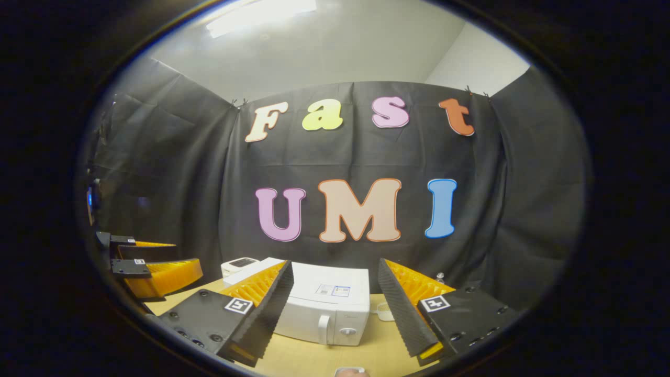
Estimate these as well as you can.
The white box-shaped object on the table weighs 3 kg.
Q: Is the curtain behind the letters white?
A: No, it's black.
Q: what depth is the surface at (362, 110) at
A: 79.3 cm
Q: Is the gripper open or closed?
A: It's open.
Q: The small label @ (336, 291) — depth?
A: 40.3 cm
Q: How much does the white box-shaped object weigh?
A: 3 kg
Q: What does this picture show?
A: A fisheye view of a gripper with black and yellow fingers in front of a white box-shaped object on a table, with colourful letters spelling "Fast UMI" on a black curtain behind.
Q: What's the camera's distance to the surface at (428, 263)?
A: 66.1 cm
